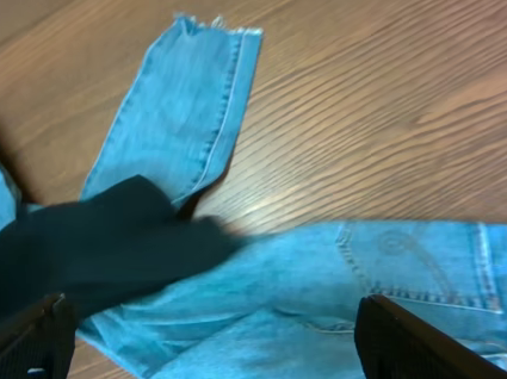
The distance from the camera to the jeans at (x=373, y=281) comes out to 397mm.
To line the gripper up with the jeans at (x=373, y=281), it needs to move 162mm right.
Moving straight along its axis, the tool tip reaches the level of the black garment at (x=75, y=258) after 271mm.
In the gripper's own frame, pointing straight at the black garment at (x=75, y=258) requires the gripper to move down.
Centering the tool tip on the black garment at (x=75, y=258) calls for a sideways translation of 153mm left.
